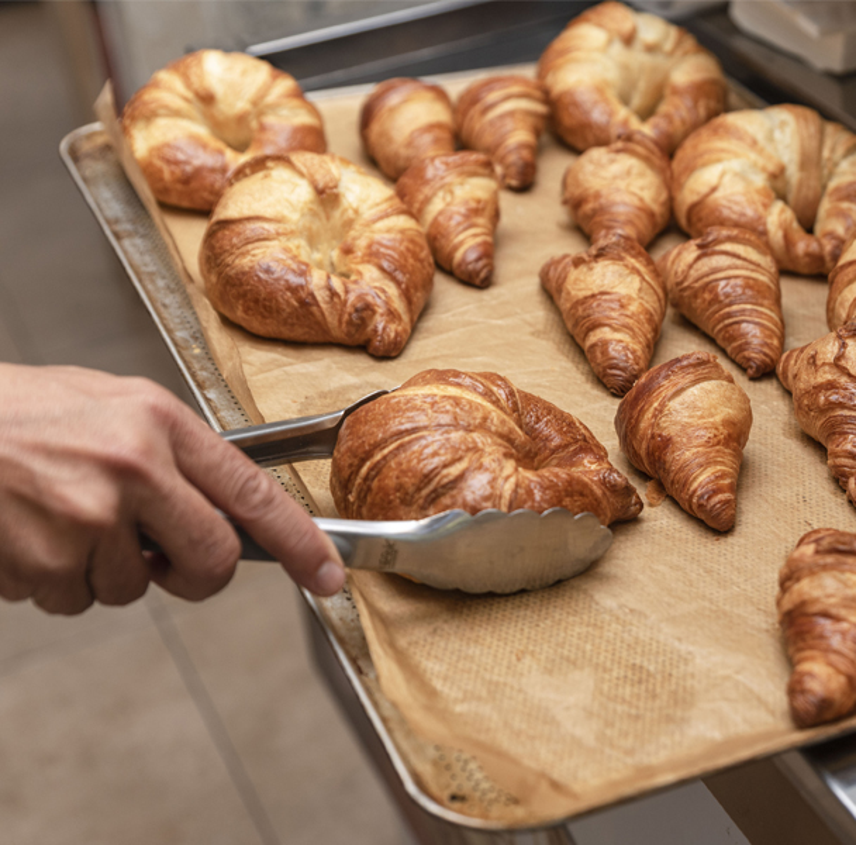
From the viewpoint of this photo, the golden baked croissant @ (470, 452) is 61.8cm away.
